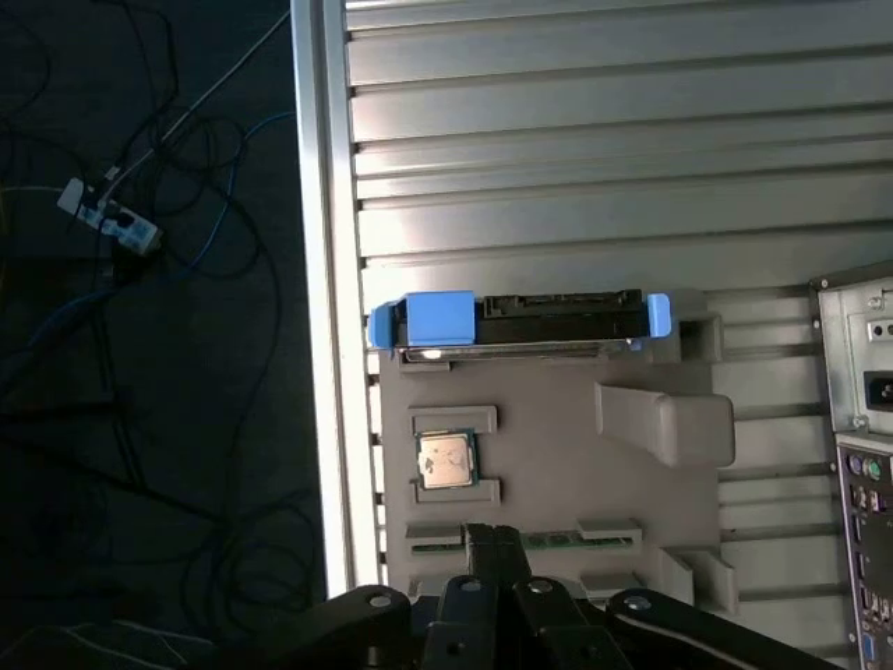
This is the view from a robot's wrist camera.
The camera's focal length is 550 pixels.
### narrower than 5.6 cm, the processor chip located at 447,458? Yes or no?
yes

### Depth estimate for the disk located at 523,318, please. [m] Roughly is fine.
0.22 m

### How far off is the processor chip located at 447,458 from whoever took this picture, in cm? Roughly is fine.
35 cm

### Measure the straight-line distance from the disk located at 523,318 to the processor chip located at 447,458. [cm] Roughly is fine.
16 cm

